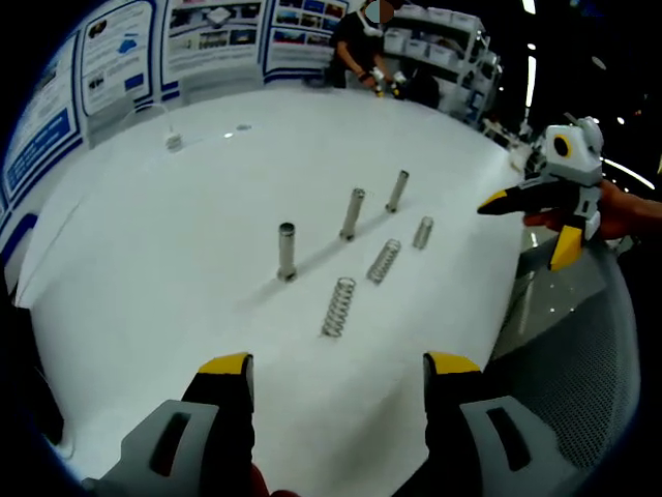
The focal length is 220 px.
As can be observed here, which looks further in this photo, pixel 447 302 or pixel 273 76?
pixel 273 76

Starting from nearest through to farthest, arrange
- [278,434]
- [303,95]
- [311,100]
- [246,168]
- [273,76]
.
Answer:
[278,434], [246,168], [311,100], [303,95], [273,76]

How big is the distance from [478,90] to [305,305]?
354.5cm

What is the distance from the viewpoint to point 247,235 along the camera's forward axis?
0.216 m

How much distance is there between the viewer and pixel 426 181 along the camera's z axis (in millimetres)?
363

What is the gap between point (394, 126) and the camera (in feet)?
1.950

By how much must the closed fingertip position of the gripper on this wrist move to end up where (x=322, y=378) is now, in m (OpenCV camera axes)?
(-0.012, 0.032, 0.026)

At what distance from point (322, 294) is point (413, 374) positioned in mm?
103

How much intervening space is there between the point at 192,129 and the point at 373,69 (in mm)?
1264

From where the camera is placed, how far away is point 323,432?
4.50 inches

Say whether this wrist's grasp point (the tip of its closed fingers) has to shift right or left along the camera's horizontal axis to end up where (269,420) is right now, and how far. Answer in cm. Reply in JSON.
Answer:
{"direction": "left", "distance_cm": 4.8}

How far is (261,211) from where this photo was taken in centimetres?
24.2

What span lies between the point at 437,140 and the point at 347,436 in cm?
77.9

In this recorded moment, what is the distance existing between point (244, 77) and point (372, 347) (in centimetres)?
118.4

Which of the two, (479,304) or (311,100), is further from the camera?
(311,100)

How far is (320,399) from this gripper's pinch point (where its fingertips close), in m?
0.049

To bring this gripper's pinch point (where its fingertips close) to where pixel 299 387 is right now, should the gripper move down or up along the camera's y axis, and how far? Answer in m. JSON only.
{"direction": "down", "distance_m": 0.037}

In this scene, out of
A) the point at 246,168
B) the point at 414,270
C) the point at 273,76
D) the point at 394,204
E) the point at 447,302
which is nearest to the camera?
the point at 447,302

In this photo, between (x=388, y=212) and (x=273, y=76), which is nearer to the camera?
(x=388, y=212)

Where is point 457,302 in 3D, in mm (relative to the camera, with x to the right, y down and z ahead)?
(129, 52, 201)

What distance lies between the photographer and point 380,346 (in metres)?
0.163

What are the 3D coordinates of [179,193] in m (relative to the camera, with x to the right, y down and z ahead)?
(-0.218, -0.085, 0.245)

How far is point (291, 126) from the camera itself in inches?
17.63

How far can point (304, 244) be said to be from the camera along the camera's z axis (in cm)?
22.0

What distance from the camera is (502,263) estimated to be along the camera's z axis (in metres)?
0.255

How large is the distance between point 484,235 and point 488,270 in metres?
0.080

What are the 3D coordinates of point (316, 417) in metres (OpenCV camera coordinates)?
(-0.013, 0.114, 0.121)
